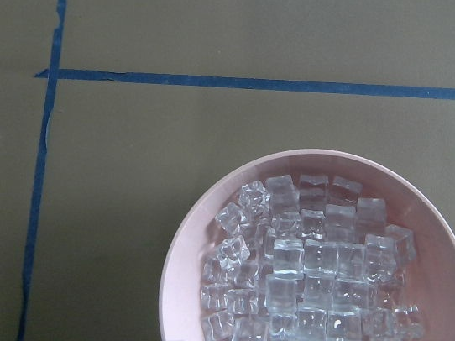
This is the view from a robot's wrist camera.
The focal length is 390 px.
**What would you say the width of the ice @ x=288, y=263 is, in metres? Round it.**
I'd estimate 0.02 metres.

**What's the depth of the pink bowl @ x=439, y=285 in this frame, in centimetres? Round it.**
The depth is 27 centimetres.

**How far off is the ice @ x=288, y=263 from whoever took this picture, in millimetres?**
Roughly 296 millimetres from the viewpoint.

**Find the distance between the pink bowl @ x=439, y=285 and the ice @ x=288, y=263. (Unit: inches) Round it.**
roughly 4 inches

